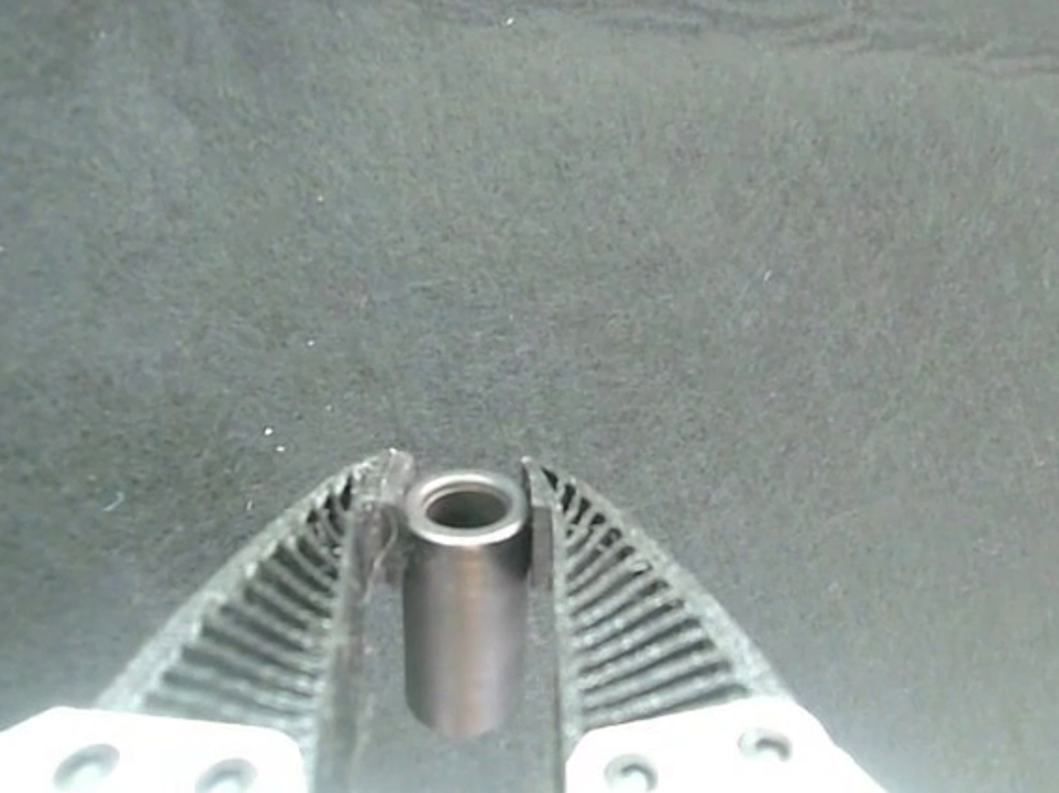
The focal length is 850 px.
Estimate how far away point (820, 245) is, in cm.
27.4
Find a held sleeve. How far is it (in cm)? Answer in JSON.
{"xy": [463, 614], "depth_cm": 11.7}
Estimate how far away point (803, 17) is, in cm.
30.3
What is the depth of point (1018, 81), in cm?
35.6
